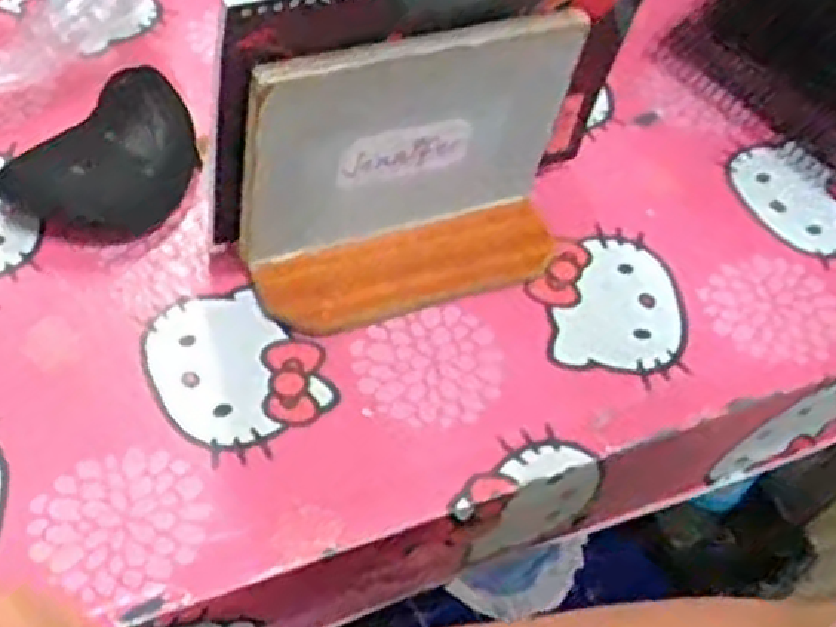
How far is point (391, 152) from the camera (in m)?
0.444
